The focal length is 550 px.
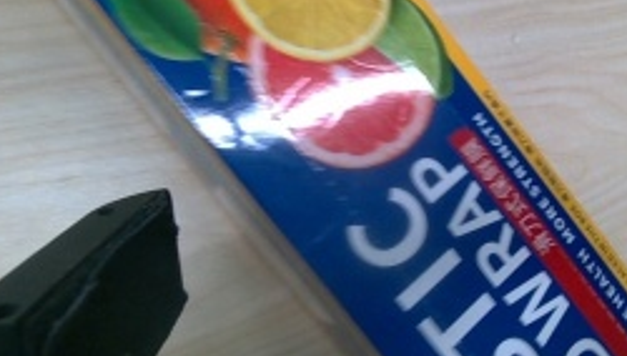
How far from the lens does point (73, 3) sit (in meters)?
0.144

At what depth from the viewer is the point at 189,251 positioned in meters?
0.139

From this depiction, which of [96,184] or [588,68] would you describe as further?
[588,68]

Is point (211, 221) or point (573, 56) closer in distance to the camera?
point (211, 221)

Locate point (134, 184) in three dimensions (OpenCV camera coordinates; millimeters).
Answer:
(-43, 2, 140)

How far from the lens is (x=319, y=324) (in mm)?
143

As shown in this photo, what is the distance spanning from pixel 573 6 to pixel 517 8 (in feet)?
0.075

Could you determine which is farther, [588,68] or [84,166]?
[588,68]

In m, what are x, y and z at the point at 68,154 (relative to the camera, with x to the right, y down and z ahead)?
(-0.058, -0.006, 0.138)

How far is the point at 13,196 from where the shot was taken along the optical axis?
13.4cm

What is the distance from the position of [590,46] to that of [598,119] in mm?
26

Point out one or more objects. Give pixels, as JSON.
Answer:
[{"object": "box", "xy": [410, 199]}]

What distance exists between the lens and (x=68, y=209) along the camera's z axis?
0.136 meters

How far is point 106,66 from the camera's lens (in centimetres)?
14.3

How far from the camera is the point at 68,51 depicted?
0.142 m

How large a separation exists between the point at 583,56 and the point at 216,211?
0.428 feet

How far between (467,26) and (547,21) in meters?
0.031

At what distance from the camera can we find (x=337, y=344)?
143mm
